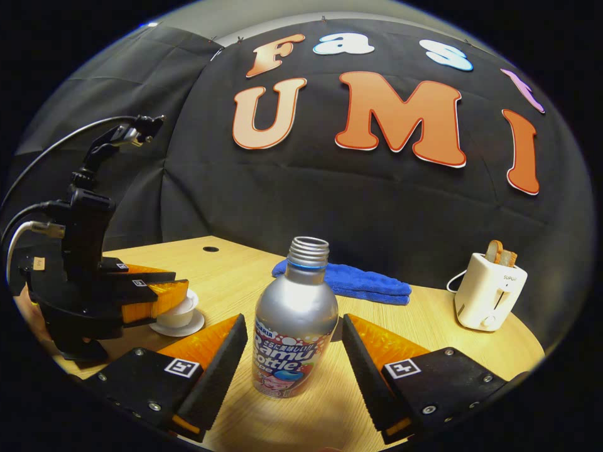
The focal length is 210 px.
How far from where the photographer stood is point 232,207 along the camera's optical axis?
0.68 meters

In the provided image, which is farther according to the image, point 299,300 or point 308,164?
point 308,164

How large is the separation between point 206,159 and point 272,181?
32.1cm

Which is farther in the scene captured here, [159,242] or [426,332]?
[159,242]

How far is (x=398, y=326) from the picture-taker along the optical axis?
320mm

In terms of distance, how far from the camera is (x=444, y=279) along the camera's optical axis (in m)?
0.49

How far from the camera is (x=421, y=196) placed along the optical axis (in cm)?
46.1

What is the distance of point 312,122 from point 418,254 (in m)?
0.53

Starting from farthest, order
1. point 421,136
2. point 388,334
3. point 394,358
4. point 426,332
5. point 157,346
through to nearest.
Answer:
point 421,136
point 426,332
point 157,346
point 388,334
point 394,358

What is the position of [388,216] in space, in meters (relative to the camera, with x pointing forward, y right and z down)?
(0.511, 0.236, -0.029)

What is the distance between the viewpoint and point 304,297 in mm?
128

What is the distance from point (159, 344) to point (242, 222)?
1.782ft

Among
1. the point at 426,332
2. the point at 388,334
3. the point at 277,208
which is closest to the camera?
the point at 388,334

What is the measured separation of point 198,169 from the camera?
70.2cm

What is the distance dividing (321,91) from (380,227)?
1.642 feet

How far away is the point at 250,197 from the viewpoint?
0.65 meters

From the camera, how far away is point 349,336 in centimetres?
11.9

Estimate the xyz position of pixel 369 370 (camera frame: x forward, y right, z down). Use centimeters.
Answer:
(7.2, 3.5, 8.2)

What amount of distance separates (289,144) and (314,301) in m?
0.55

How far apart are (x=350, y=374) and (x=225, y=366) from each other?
207 millimetres

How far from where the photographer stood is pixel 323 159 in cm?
54.2

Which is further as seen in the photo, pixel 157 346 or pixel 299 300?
pixel 157 346

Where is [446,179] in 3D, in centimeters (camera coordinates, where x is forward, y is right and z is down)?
(41.5, 38.2, -13.9)
